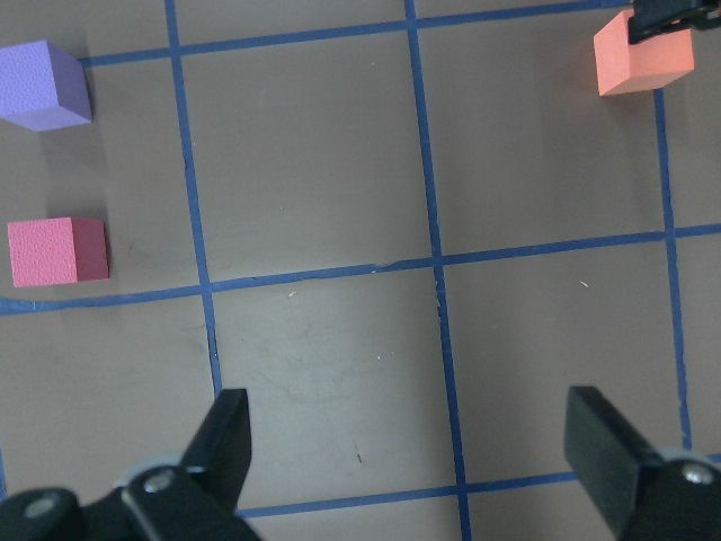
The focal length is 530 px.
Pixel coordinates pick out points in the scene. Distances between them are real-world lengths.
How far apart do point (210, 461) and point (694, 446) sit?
602 millimetres

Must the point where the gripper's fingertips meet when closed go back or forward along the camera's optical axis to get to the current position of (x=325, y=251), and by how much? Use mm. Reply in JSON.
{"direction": "forward", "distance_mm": 383}

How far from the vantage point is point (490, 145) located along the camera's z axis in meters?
0.54

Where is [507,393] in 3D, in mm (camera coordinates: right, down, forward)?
(144, 131, 551)

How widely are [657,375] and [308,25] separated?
509 mm

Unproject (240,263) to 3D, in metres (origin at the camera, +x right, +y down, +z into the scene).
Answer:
(-0.133, -0.006, 0.542)

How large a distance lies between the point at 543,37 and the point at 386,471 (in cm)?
47.4

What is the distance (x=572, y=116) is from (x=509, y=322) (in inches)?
8.65

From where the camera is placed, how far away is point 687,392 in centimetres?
55.2

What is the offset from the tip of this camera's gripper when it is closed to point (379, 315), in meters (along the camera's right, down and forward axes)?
(-0.002, 0.009, 0.387)

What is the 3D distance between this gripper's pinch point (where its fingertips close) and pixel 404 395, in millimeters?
403

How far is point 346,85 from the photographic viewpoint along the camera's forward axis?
532 millimetres

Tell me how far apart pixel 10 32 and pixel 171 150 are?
198 millimetres

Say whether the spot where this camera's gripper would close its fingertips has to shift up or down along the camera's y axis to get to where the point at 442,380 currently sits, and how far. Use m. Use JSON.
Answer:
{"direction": "down", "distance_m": 0.078}

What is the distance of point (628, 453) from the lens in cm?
10.9

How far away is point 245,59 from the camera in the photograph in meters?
0.53

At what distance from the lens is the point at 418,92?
1.747ft

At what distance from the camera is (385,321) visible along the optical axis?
546 mm

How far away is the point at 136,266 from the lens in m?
0.54

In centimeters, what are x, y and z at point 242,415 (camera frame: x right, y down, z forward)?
(-3.3, 3.8, 13.7)

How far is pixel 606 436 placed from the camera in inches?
4.67

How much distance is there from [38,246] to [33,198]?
85mm
